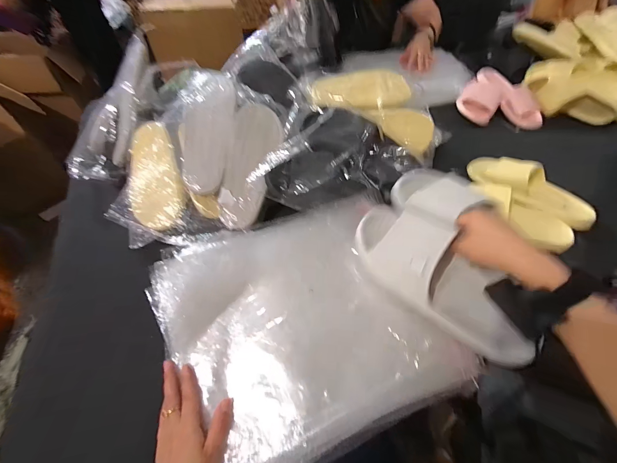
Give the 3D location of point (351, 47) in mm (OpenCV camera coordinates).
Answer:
(185, -801, 1146)

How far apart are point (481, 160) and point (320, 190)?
1.490 feet

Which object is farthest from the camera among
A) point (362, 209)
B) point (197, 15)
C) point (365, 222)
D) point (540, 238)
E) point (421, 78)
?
point (197, 15)

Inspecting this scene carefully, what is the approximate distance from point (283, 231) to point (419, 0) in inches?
48.09

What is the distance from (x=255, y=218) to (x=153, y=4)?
5.926ft

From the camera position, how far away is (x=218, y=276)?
0.415 m

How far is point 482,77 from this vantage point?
88.3 centimetres

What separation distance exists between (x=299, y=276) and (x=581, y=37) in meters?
1.225

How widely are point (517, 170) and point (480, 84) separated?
1.481 ft

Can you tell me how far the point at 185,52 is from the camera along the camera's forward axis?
1345 mm

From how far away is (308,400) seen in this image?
33.6 cm

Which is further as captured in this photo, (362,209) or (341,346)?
(362,209)

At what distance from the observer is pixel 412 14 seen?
1.072m

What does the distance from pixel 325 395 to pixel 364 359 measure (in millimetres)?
71

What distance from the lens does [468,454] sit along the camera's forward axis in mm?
606

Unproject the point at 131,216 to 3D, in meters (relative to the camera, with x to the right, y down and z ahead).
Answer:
(-0.343, -0.030, 0.511)

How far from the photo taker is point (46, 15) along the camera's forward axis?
1.348 m

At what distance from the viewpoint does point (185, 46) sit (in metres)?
1.334

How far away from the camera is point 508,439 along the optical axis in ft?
1.887

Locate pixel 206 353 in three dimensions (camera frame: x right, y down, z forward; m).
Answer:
(-0.146, 0.173, 0.375)

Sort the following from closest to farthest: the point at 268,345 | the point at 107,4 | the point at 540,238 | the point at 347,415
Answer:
the point at 347,415 → the point at 268,345 → the point at 540,238 → the point at 107,4

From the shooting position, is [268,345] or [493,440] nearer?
[268,345]

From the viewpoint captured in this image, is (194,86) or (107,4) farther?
(107,4)
